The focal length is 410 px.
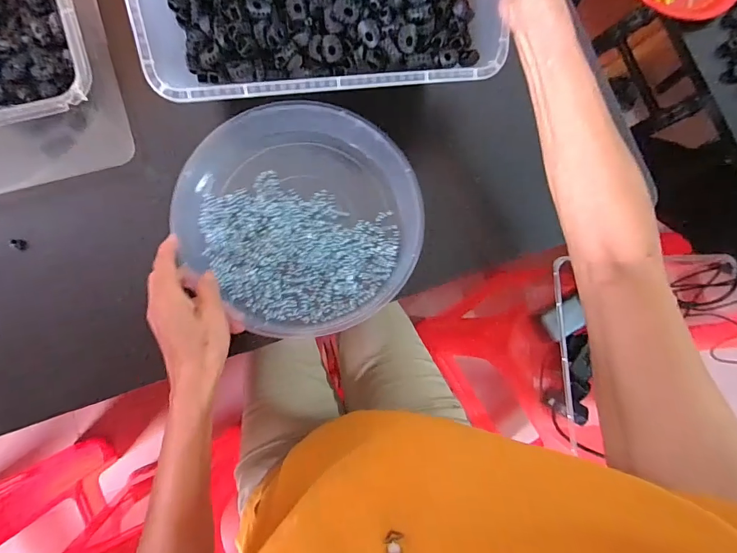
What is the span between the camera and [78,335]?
433mm

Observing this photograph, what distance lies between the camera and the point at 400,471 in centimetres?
31.7

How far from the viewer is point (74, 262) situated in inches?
17.07

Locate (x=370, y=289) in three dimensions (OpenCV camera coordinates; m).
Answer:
(0.002, 0.014, 0.418)

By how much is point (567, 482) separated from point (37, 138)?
543 millimetres

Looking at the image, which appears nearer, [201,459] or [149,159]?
[201,459]

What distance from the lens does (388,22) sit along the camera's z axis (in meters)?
0.35

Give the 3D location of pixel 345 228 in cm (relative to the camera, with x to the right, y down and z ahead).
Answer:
(-2.5, -5.0, 42.9)

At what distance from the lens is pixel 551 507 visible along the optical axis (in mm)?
218

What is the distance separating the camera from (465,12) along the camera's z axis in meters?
0.36

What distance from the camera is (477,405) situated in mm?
995

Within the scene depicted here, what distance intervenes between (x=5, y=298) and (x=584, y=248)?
1.797 feet

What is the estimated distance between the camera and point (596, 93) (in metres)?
0.33

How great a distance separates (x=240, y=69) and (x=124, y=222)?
22.4 centimetres

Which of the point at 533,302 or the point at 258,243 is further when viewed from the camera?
the point at 533,302

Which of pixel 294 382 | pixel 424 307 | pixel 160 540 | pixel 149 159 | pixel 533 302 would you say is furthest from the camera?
pixel 424 307

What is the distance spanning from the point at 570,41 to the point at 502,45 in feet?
0.18

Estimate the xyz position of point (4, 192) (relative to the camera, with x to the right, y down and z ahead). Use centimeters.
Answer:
(-35.7, -8.2, 39.9)

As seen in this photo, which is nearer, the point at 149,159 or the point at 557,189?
the point at 557,189

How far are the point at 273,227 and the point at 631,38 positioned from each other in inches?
27.01

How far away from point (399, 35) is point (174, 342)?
1.042ft

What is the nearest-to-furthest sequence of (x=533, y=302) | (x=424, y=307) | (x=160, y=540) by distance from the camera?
(x=160, y=540), (x=533, y=302), (x=424, y=307)

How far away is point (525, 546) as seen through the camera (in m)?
0.21
